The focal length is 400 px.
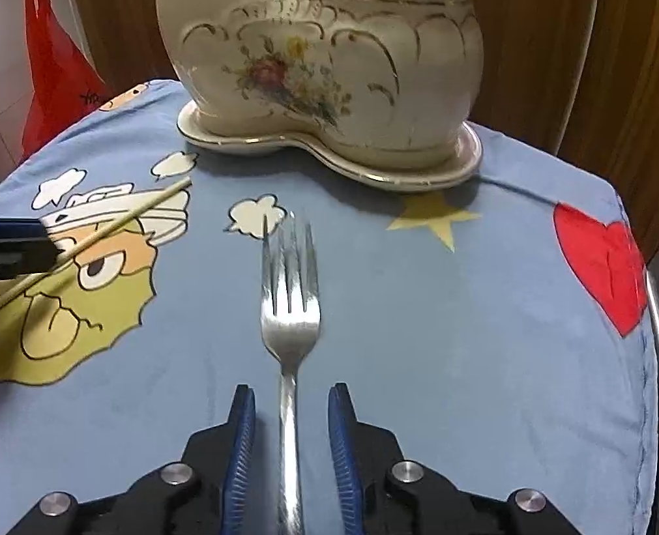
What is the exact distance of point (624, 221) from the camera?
0.679 ft

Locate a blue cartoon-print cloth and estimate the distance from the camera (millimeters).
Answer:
[456, 343], 150 millimeters

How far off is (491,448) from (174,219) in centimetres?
18.4

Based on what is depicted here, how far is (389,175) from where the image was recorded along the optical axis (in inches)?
7.31

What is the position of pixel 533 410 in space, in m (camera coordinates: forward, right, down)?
(0.129, 0.078, 0.051)

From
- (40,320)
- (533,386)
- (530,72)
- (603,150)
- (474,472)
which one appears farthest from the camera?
(530,72)

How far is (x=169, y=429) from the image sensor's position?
12.5 centimetres

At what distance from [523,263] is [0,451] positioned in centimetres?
25.0

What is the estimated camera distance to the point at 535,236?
191 millimetres

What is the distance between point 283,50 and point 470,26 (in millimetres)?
84

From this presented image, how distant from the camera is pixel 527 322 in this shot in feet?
0.51

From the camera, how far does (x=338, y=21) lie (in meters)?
0.14

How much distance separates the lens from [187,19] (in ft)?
0.52

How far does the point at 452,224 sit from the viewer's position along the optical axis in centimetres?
19.5

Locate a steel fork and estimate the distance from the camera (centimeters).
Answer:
(291, 368), 14.3 centimeters

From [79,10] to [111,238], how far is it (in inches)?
40.68

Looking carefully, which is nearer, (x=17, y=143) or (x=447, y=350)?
(x=447, y=350)

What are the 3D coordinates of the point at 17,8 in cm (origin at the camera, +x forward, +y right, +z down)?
(57.3, -69.5, -64.0)

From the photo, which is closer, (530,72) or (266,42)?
(266,42)
